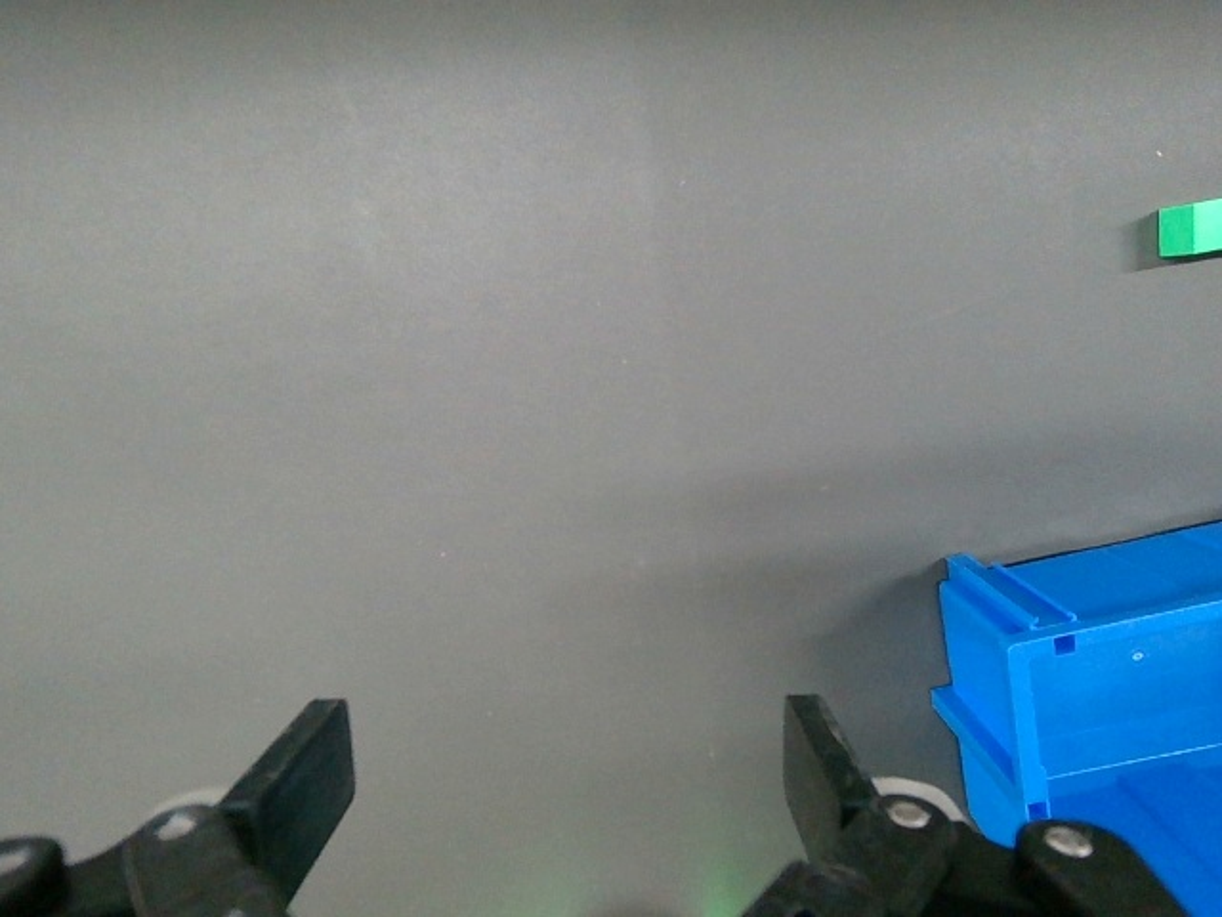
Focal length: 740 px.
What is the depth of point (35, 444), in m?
0.57
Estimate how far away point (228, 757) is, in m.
0.64
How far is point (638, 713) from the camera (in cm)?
62.8
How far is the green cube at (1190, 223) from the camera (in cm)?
50.3
